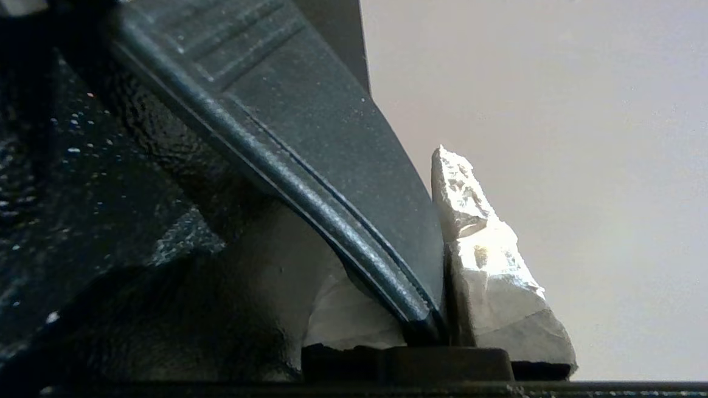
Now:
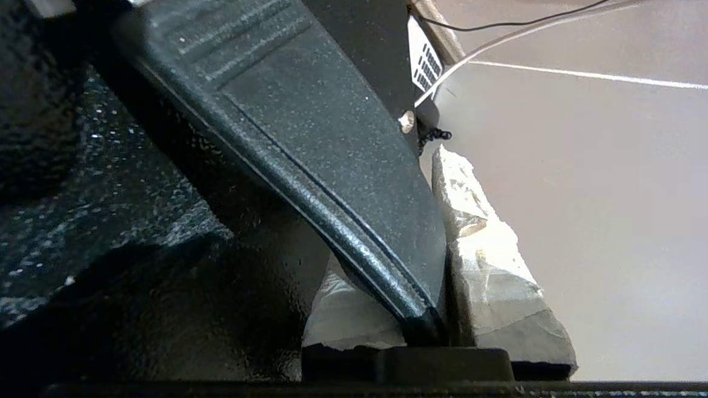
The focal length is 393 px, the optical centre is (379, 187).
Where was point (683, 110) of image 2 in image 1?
[594, 24]
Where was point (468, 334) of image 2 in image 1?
on the gripper
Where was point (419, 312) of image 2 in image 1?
moved
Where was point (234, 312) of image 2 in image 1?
moved
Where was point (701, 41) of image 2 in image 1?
out of view
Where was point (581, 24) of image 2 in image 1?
out of view
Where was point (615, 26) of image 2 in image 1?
out of view
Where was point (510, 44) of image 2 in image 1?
out of view
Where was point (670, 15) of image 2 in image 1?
out of view
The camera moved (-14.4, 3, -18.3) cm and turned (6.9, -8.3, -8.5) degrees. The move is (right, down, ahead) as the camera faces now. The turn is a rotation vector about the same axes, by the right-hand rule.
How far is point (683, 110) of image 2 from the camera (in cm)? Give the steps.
Same point in image 1: (594, 24)
Lens distortion: small
With the camera's turn undone = (594, 24) rotated by (-6.9, 8.3, 8.5) degrees = (685, 103)
Shift in y = 103 − 110 = -7 px, too small to triangulate
Estimated depth ≈ 58.4 cm
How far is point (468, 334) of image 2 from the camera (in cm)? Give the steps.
Same point in image 1: it moves with the camera, so can't triangulate
Estimated depth ≈ 7.5 cm
